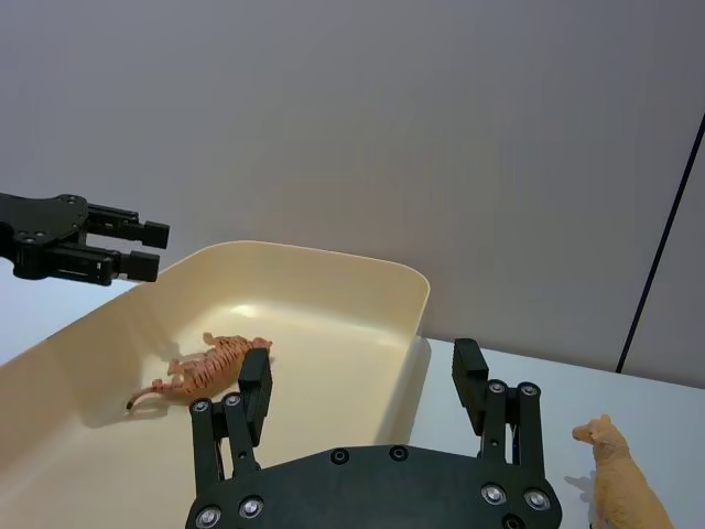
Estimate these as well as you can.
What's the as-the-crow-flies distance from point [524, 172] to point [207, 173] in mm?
315 mm
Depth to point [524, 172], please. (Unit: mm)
363 mm
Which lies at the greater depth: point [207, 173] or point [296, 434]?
point [207, 173]
